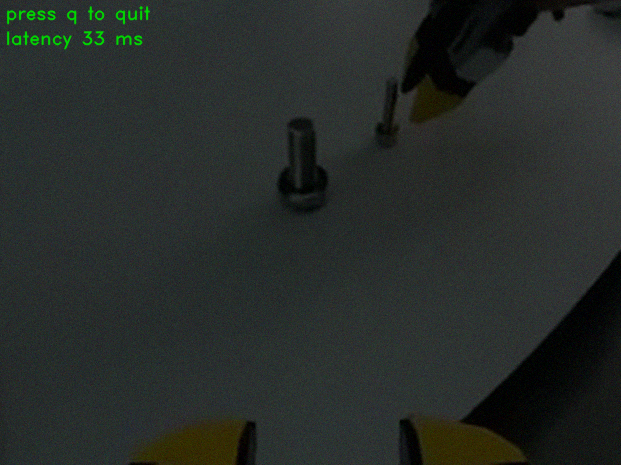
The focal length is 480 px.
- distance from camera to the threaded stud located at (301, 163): 31.7 cm
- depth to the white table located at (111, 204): 35.0 cm
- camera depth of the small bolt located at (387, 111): 36.5 cm
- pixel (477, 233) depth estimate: 32.6 cm
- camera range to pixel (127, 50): 49.8 cm
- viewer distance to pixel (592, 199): 34.3 cm
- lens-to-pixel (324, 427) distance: 24.5 cm
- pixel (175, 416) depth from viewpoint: 24.9 cm
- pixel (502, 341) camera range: 27.3 cm
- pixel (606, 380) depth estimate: 24.5 cm
